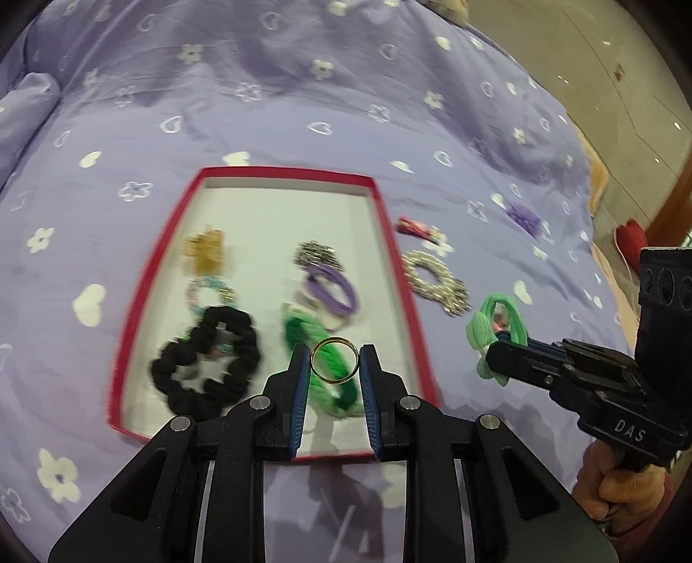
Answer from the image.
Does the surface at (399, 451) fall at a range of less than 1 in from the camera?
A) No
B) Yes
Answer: A) No
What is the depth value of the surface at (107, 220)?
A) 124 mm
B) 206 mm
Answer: B) 206 mm
